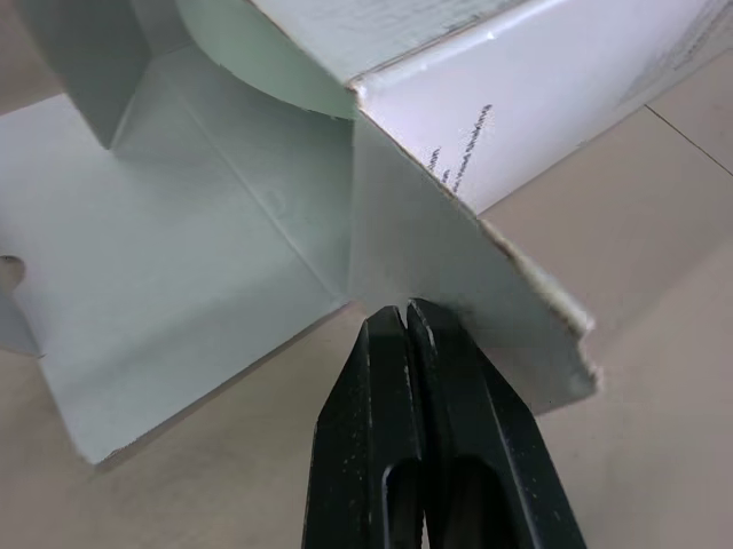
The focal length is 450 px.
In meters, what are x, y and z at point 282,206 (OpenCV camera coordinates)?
(-0.031, -0.024, 0.164)

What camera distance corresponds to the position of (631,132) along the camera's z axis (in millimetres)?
190

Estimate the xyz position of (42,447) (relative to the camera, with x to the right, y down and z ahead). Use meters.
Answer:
(-0.088, 0.047, 0.120)

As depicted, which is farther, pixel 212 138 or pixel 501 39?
pixel 212 138

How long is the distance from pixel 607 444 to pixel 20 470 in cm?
16.2

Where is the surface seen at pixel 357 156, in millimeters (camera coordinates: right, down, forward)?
(-2, -23, 88)

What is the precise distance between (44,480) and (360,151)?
0.119m

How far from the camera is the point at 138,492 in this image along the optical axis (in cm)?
11.7

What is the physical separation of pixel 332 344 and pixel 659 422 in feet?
0.330

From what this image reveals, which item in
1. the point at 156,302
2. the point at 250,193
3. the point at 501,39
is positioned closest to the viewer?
the point at 501,39

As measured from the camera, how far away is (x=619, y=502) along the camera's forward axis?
12.1cm

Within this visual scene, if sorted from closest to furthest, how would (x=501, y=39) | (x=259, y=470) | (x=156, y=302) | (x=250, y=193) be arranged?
(x=501, y=39), (x=259, y=470), (x=156, y=302), (x=250, y=193)

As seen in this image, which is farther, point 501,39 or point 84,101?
point 84,101

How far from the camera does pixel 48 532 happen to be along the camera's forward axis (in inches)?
4.39

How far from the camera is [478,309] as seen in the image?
0.079 meters

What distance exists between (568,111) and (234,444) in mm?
143

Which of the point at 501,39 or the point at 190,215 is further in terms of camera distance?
the point at 190,215

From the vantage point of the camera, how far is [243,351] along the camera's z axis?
0.448 feet

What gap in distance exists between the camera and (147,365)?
0.133 meters

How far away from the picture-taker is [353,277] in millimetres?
136

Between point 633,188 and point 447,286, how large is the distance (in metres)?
0.132

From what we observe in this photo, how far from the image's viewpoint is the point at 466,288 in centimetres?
7.9

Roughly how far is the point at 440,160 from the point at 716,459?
0.118 meters
